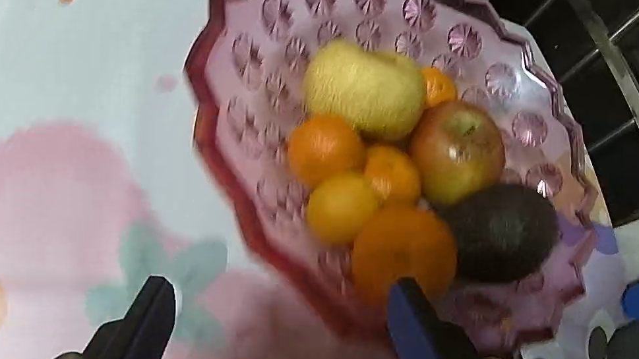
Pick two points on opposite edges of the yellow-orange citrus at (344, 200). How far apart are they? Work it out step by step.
Actual size ≈ 3.6 cm
Opposite edges: (316, 237), (364, 176)
Size in the image = √((364 − 316)² + (237 − 176)²) = 78 px
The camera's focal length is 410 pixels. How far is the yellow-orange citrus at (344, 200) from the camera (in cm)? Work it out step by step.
Distance from the camera = focal length × actual size / size in the image = 410 × 3.6 / 78 = 18.9 cm
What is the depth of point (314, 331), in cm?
20.7
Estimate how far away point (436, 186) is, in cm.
22.1
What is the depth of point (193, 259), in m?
0.206
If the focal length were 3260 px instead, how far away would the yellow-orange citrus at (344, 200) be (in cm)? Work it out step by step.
Distance from the camera = focal length × actual size / size in the image = 3260 × 3.6 / 78 = 150.5 cm
